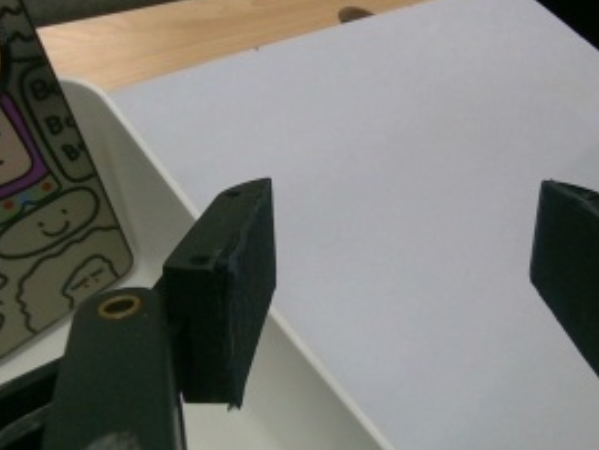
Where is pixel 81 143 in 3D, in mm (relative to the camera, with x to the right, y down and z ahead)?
(-95, -36, 222)

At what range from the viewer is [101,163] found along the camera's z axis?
242 mm

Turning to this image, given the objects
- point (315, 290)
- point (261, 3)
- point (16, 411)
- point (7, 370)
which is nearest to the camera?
point (16, 411)

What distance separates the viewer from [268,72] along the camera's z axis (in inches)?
15.37

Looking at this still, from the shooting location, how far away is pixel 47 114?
8.15 inches

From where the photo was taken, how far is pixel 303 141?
358mm

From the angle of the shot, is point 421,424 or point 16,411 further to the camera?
point 421,424

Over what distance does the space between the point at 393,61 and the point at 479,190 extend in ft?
0.501

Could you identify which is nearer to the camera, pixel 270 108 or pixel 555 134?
pixel 270 108

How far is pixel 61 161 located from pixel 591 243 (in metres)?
0.209

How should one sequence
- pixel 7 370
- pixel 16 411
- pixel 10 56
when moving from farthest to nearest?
1. pixel 7 370
2. pixel 10 56
3. pixel 16 411

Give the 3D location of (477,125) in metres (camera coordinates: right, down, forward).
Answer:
(0.158, -0.088, 0.410)

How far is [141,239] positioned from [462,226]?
217 mm

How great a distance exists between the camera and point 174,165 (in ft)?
1.059

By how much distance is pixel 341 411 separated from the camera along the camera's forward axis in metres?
0.166

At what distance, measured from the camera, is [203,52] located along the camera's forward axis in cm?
41.8

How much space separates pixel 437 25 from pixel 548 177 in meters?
0.205

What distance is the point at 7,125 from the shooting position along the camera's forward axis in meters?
0.198

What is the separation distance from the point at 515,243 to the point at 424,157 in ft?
0.318

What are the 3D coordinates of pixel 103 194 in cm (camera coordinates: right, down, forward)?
(-9.1, -1.4, 23.8)

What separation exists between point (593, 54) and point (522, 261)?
34.9cm

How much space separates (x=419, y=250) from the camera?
1.064 ft

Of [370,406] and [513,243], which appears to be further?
[513,243]
